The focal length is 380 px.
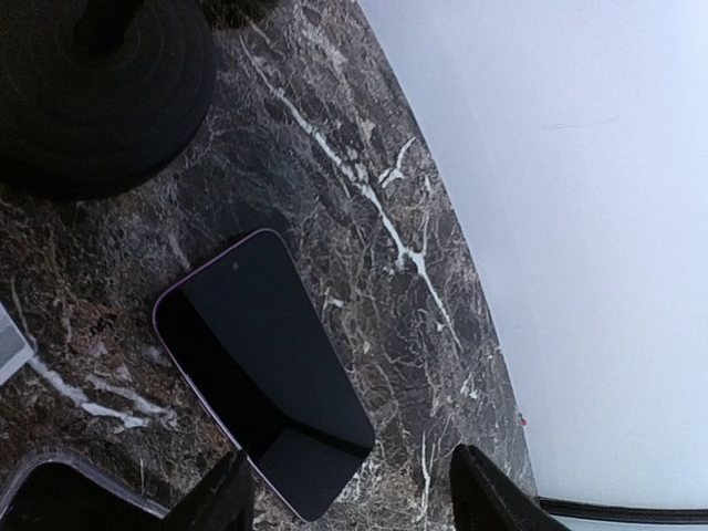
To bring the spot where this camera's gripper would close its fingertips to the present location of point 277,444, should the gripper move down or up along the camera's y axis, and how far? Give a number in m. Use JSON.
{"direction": "down", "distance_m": 0.031}

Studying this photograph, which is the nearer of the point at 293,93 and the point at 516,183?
the point at 293,93

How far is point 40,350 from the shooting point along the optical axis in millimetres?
97

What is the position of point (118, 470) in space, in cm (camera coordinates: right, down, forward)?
(-8.5, 7.7, 11.1)

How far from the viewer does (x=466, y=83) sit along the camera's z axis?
0.284 meters

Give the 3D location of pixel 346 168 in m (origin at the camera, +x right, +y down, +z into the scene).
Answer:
(0.001, -0.059, 0.224)

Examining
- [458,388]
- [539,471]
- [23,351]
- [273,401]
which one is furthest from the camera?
[539,471]

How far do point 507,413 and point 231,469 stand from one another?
444mm

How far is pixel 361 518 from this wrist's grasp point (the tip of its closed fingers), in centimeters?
16.0

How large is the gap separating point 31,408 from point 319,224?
161mm

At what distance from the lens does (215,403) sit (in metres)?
0.144

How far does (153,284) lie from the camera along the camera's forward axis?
0.435 ft

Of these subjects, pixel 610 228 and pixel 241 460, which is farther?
pixel 610 228

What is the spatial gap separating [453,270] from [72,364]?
0.288 metres

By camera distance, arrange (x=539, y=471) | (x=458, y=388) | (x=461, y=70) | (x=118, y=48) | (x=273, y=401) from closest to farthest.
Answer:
(x=118, y=48)
(x=273, y=401)
(x=461, y=70)
(x=458, y=388)
(x=539, y=471)

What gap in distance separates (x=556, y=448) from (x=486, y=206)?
1.589 feet

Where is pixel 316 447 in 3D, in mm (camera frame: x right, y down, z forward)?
(-15, 96, 187)

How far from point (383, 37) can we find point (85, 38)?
0.867ft

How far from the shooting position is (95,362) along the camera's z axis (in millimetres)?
112

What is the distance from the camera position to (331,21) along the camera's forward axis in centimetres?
22.4

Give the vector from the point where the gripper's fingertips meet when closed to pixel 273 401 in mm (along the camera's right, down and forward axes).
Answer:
(-36, 9, 76)

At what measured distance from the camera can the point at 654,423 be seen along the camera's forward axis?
15.62 inches

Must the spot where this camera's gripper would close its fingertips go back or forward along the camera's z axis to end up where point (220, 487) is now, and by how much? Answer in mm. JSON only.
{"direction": "back", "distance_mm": 25}

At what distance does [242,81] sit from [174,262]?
0.316 ft

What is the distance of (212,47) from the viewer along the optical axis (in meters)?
0.143

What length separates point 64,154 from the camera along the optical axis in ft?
0.311

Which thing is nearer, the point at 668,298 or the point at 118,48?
the point at 118,48
